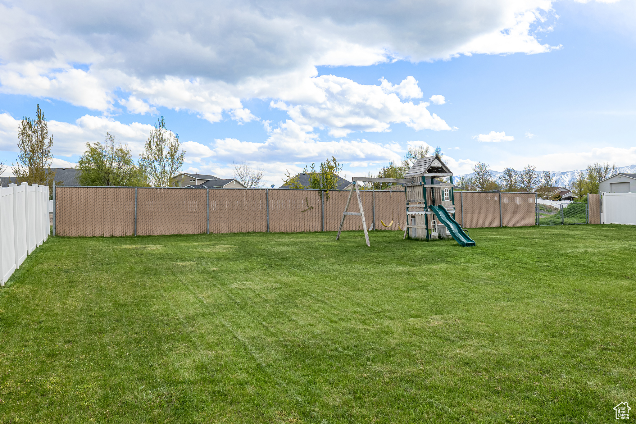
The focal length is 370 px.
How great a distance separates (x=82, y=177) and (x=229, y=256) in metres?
36.6

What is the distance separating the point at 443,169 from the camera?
43.2 ft

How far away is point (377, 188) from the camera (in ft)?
104

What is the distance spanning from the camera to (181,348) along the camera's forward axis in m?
3.59

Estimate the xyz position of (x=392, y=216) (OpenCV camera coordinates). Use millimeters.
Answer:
(3724, 249, 18734)

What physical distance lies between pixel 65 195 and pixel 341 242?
33.0 feet

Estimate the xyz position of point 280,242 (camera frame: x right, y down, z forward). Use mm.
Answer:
(-1213, 979, 12031)

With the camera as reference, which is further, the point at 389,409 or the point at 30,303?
the point at 30,303

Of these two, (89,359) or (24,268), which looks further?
(24,268)

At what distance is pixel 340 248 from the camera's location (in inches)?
419

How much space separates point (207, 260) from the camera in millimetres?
8422

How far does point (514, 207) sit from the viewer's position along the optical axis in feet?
70.0

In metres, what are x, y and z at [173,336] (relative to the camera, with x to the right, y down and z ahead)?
(-1.50, 1.30, 3.90)

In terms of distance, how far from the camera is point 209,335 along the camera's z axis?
155 inches

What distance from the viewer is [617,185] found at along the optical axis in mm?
42438

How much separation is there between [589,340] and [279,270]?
503 cm

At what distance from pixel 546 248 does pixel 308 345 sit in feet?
29.3

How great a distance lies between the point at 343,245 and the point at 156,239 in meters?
6.53

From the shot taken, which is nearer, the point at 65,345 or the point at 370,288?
the point at 65,345

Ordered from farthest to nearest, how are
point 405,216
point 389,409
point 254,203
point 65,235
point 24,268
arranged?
point 405,216, point 254,203, point 65,235, point 24,268, point 389,409

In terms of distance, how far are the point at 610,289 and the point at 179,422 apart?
20.8 feet

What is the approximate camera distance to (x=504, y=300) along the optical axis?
530 cm

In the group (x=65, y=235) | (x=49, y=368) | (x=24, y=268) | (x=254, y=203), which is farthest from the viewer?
(x=254, y=203)
